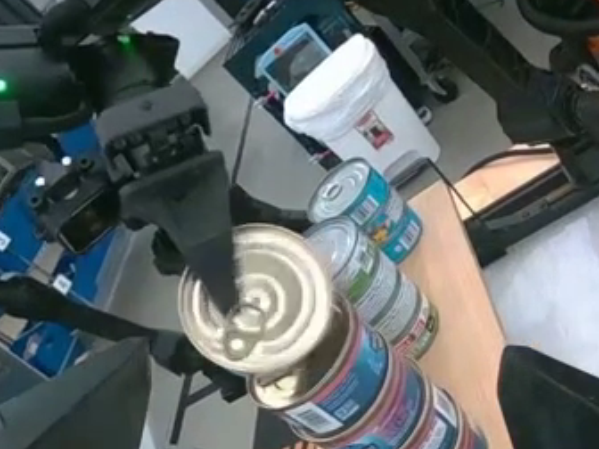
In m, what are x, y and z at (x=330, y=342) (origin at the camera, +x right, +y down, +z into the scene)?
(0.018, 0.069, 0.332)

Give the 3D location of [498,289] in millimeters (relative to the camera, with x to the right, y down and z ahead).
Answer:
(243, 81, 715)

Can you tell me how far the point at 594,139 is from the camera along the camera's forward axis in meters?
0.662

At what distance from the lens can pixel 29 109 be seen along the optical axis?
34.7cm

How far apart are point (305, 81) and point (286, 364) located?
2.455m

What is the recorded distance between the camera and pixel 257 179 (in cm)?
386.8

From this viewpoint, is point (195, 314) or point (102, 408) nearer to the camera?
point (102, 408)

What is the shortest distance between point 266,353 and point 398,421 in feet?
0.326

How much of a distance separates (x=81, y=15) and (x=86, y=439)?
0.341 m

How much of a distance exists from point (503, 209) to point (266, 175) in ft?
10.031

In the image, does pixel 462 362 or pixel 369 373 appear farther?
pixel 462 362

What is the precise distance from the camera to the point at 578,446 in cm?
8.3

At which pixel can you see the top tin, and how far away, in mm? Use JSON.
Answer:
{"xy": [259, 305], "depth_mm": 326}

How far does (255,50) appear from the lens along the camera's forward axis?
2763mm

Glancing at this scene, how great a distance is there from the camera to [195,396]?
277.0 cm

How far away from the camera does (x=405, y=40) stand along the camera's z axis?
2.806 metres

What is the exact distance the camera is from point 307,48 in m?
2.717

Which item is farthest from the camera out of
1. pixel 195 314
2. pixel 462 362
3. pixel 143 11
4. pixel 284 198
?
pixel 284 198
